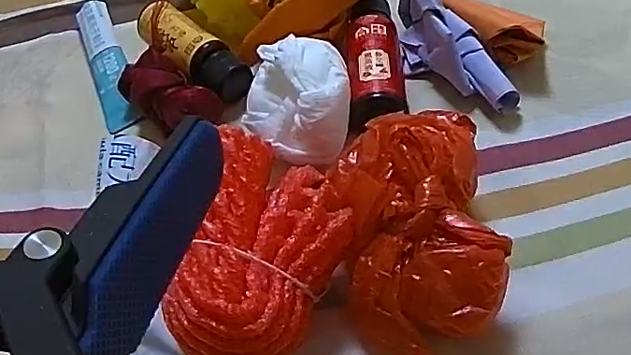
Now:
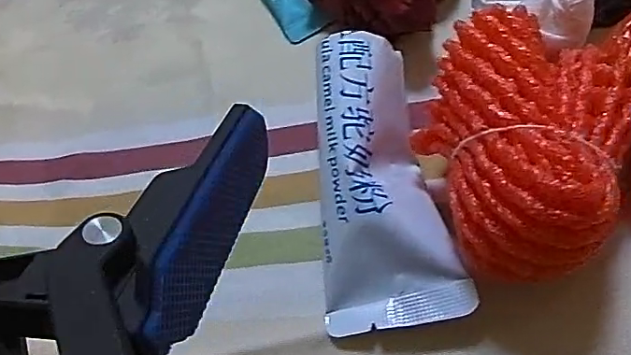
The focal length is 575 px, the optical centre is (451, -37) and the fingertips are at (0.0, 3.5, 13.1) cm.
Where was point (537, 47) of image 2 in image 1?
[246, 167]
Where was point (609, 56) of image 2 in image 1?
[325, 179]
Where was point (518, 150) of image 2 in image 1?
[192, 262]
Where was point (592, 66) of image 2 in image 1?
[294, 190]
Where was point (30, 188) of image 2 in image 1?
out of view
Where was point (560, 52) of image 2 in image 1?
[288, 169]
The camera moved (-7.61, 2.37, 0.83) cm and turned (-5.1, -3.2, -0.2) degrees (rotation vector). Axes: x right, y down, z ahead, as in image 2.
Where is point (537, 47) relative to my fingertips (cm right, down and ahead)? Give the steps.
Match in image 1: (246, 167)
Lens distortion: too large to triangulate
Estimated depth ~ 15.2 cm
Right of the camera = (x - centre x) * depth / focal length = (537 - 451) * 15.2 / 575 = 2.3 cm
Down from the camera = (y - centre y) * depth / focal length = (47 - (-37)) * 15.2 / 575 = 2.2 cm
From the fingertips = (right, down, depth) - fingertips = (2.3, 2.2, 15.2) - (0.0, 3.5, 13.1) = (2.3, -1.3, 2.1) cm
Is that point where the fingertips would close? no
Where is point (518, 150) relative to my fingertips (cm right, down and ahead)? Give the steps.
Match in image 1: (192, 262)
Lens distortion: too large to triangulate
Estimated depth ~ 12.8 cm
Right of the camera = (x - centre x) * depth / focal length = (518 - 451) * 12.8 / 575 = 1.5 cm
Down from the camera = (y - centre y) * depth / focal length = (150 - (-37)) * 12.8 / 575 = 4.2 cm
From the fingertips = (right, down, depth) - fingertips = (1.5, 4.2, 12.8) - (0.0, 3.5, 13.1) = (1.5, 0.7, -0.3) cm
Is that point where the fingertips would close? yes
